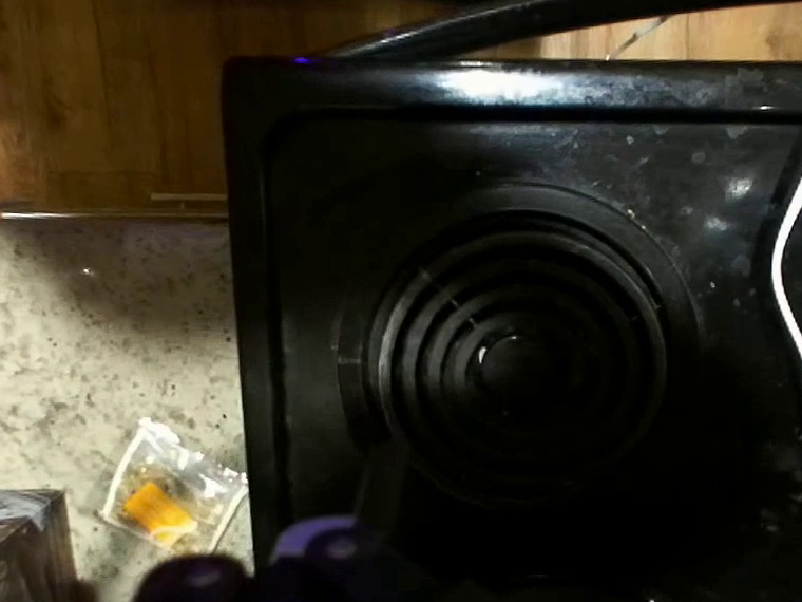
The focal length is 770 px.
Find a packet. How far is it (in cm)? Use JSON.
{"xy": [172, 500], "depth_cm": 46.2}
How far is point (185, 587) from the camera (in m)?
0.104
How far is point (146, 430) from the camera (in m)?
0.454
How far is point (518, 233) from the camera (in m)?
0.379
